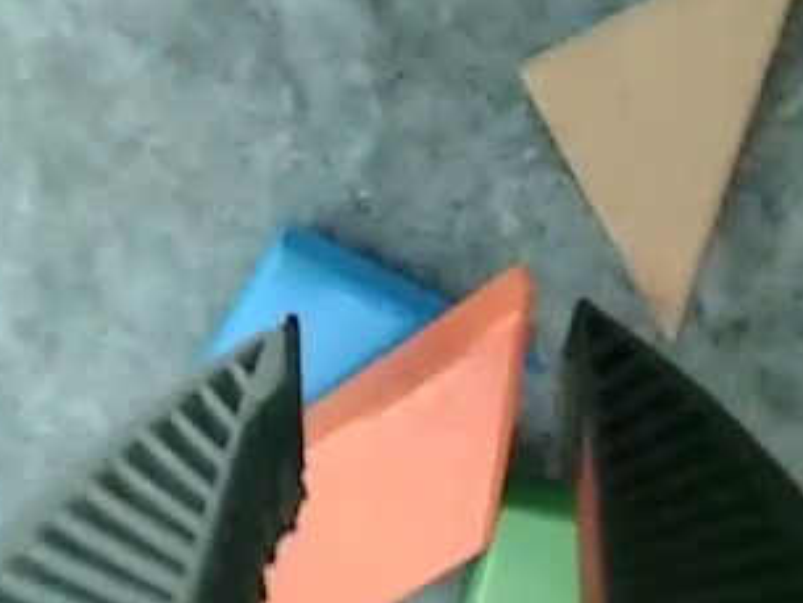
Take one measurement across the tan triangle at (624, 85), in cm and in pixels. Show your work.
Real size ≈ 2.4 cm
Opposite edges: (538, 55), (752, 129)
Size in the image = √((752 - 538)² + (129 - 55)²) = 226 px
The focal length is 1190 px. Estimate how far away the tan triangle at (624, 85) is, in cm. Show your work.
Distance from the camera = focal length × real size / size in the image = 1190 × 2.4 / 226 = 12.6 cm
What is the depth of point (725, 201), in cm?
13.3
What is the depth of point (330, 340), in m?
0.132
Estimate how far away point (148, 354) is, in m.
0.140
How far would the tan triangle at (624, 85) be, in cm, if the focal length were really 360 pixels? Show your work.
Distance from the camera = focal length × real size / size in the image = 360 × 2.4 / 226 = 3.8 cm
